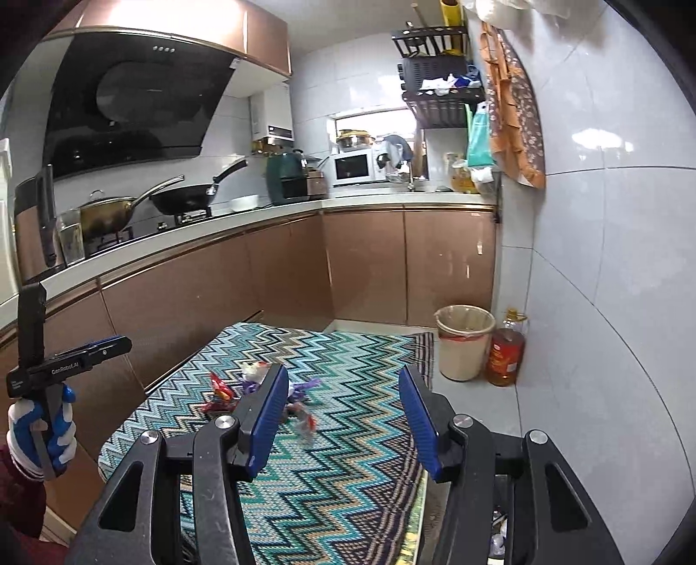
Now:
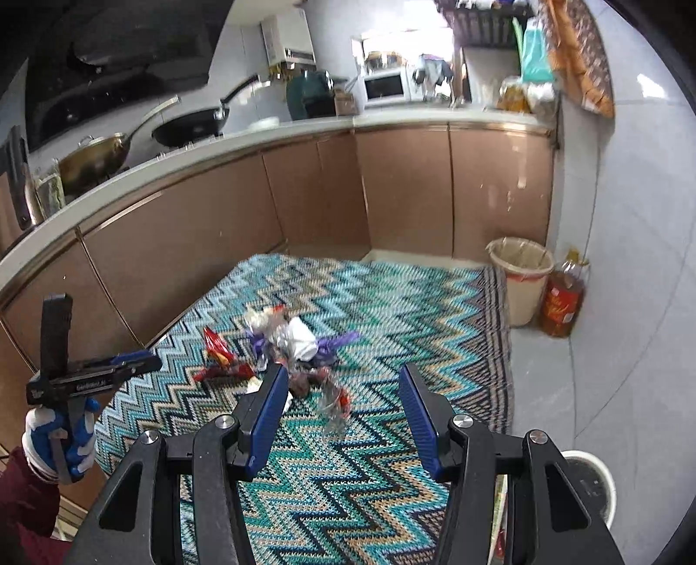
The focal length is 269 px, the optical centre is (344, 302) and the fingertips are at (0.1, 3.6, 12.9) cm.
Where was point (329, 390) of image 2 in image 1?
[302, 415]
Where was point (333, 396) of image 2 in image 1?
[304, 419]
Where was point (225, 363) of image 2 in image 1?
[227, 399]
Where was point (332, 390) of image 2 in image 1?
[304, 415]
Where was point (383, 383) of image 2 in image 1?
[338, 413]
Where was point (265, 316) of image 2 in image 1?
[254, 368]
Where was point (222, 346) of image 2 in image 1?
[224, 387]
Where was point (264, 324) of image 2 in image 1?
[254, 373]
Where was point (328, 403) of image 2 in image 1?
[301, 423]
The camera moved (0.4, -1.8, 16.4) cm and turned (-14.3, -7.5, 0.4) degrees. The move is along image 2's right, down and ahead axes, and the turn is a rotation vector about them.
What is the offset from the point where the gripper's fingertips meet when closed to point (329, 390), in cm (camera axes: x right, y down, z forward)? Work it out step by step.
Match in image 1: (302, 415)
Lens distortion: too large to triangulate
Estimated depth ~ 29.0 cm
Right of the camera ~ -1.6 cm
Down from the camera ~ 9.9 cm
Offset = (right, down, depth) - fingertips = (-1.6, 9.9, 29.0) - (0.1, 3.6, 12.9) = (-1.7, 6.3, 16.1) cm
Would the fingertips close on that exact spot? no
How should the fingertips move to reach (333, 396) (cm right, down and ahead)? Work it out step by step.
Match in image 1: (304, 419)
Lens distortion: too large to triangulate
Estimated depth ~ 28.3 cm
Right of the camera ~ -1.2 cm
Down from the camera ~ 10.4 cm
Offset = (right, down, depth) - fingertips = (-1.2, 10.4, 28.3) - (0.1, 3.6, 12.9) = (-1.3, 6.8, 15.4) cm
Would the fingertips close on that exact spot? no
